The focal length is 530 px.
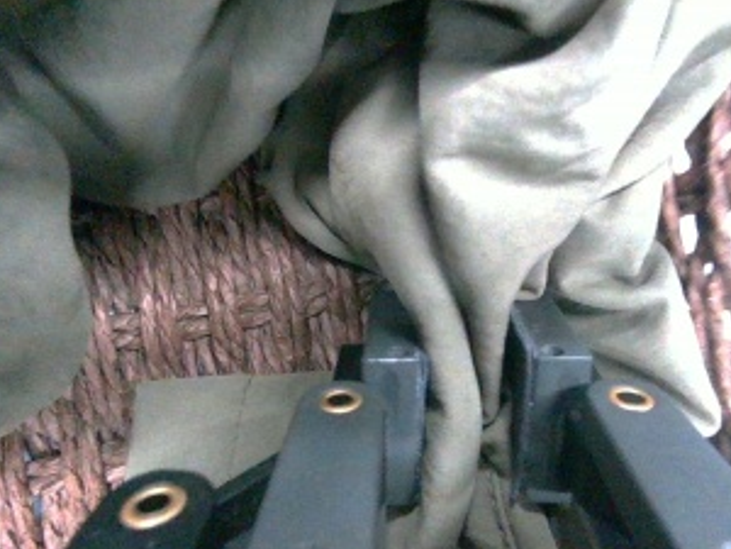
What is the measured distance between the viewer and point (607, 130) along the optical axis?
7.1 centimetres

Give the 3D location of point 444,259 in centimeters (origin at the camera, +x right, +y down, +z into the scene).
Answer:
(1.2, -0.2, 8.1)

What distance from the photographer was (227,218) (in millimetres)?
145

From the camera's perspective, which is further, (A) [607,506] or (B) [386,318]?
(B) [386,318]

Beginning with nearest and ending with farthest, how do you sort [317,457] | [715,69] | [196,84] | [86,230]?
[317,457] → [715,69] → [196,84] → [86,230]

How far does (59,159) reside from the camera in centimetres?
9.3

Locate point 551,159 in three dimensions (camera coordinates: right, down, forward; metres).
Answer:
(0.026, -0.016, 0.072)

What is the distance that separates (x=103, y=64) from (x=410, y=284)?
0.074 m

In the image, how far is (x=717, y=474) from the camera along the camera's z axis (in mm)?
54

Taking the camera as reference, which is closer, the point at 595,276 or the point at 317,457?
the point at 317,457

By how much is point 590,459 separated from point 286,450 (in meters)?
0.039

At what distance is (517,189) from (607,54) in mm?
21

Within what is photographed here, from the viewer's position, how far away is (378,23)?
0.108 metres

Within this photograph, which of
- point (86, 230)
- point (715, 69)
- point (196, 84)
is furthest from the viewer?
point (86, 230)

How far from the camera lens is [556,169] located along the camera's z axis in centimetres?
7.3

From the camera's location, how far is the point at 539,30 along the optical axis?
7.0cm

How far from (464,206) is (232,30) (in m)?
0.057

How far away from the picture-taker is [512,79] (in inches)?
2.73

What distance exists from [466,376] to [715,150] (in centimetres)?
12.4

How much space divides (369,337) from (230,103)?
0.050m

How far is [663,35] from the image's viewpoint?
7.3 centimetres

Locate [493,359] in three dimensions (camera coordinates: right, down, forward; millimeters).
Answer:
(21, 14, 85)

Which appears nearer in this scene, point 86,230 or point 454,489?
point 454,489
